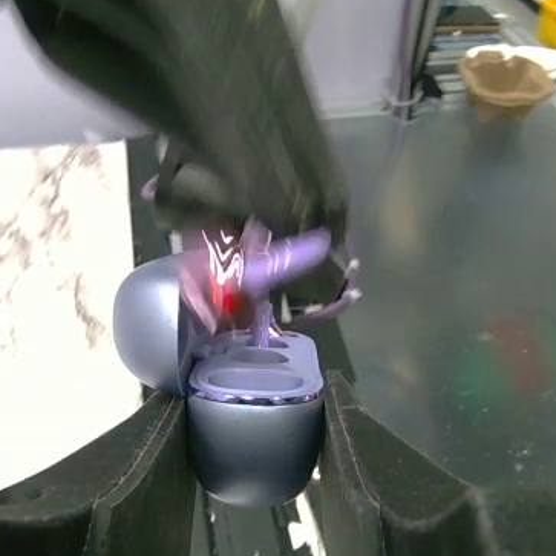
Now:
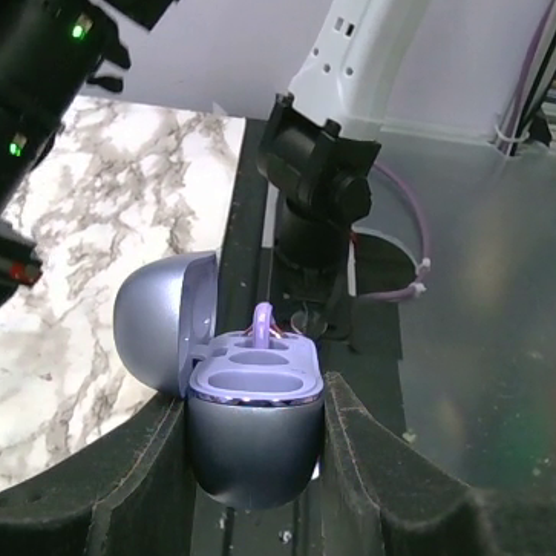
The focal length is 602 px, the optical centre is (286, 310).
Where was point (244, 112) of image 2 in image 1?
[121, 133]
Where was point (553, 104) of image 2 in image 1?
[434, 52]
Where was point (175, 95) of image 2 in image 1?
[39, 131]
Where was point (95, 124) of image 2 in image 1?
out of view
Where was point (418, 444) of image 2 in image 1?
hidden
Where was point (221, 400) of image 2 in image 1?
moved
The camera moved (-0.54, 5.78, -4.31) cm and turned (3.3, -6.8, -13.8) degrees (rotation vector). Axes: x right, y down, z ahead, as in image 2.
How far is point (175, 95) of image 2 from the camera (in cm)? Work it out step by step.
Same point in image 1: (39, 131)
Lens distortion: small
Without the rotation = (39, 131) rotated by (-3.3, 6.8, 13.8) degrees = (164, 131)
Shift in y = 131 − 95 = 36 px
Pixels from centre = 131 − 310 = -179 px
Depth = (focal length × move down − pixels from centre × move ahead) / shift = (602 × 5.78 − (-179) × (-4.31)) / 36 = (3479.56 − 771.49) / 36 = 2708.07 / 36 = 75.2 cm
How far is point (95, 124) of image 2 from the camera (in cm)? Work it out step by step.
Same point in image 1: out of view, so can't triangulate
Estimated depth ≈ 67.4 cm
